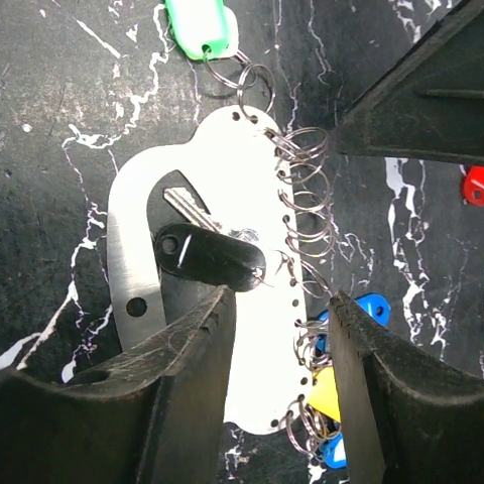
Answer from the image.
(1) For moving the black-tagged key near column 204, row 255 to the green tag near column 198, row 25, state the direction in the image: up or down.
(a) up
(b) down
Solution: (a)
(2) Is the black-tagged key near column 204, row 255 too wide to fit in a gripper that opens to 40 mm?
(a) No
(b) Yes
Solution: (a)
